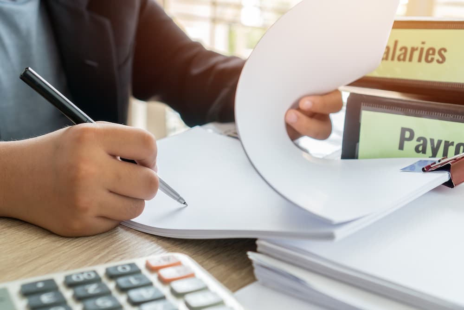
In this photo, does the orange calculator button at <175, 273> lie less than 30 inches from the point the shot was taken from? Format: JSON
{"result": true}

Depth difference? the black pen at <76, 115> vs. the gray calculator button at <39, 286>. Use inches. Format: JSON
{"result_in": 3.1}

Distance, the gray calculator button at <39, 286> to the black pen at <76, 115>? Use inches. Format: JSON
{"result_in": 4.5}

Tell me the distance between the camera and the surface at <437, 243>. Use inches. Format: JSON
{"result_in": 12.8}

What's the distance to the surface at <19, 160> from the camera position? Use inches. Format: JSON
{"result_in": 14.6}

